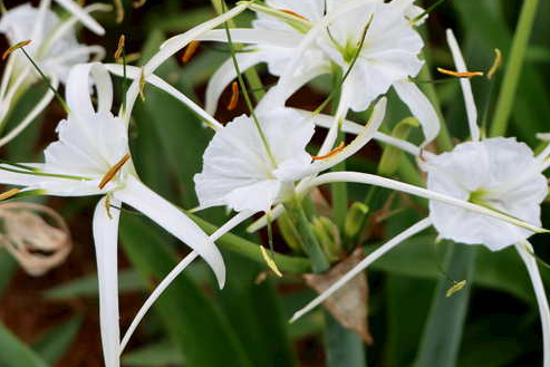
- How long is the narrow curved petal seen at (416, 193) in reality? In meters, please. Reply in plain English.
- Measured end to end, the narrow curved petal seen at (416, 193) is approximately 0.085 m.
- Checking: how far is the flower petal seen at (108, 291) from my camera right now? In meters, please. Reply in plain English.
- Relative to the camera, the flower petal seen at (108, 291) sits at a depth of 0.357 m.
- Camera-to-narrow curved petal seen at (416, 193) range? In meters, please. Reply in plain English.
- The narrow curved petal seen at (416, 193) is at a depth of 0.358 m.
